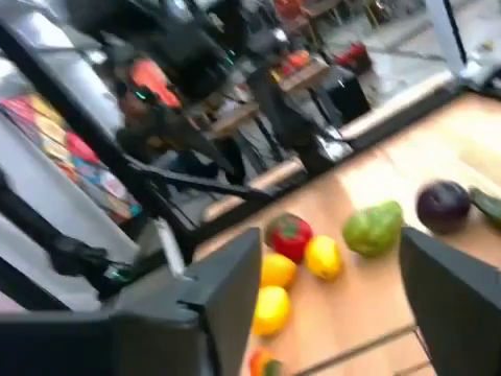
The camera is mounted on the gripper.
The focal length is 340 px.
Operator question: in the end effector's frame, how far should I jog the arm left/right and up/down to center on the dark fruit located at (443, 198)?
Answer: It's 0.169 meters to the right and 0.106 meters down in the gripper's frame.
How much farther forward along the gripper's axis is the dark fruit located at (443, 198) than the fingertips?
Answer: About 0.296 meters along the axis.
